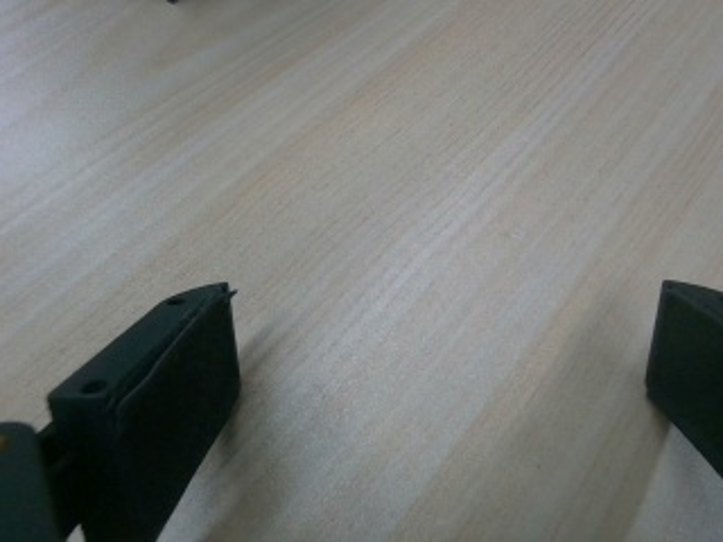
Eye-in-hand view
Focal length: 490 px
### From the camera's point of view, is the point at [269, 114] more than 29 centimetres away?
no

### How far off is the point at [136, 184] from whoever took this picture? Use centimetres. No need to be exact.
13 centimetres

### Who's closer to the camera, the point at [362, 179] or the point at [93, 95]?
the point at [362, 179]

### Is the point at [340, 522] nearer to the camera than the point at [536, 143], or the other way round?
the point at [340, 522]

### Along the viewing direction, how far away is the point at [498, 263]? Use centimetres. No need to be exact.
11 centimetres

### Tell me the distance between the point at [362, 179] and the point at [269, 114]. Use centimetres. No need to be exact.
4 centimetres

### Compute the norm of the vector from the point at [136, 184] to the point at [340, 522]. Use centimetres. No need to be exact.
10 centimetres

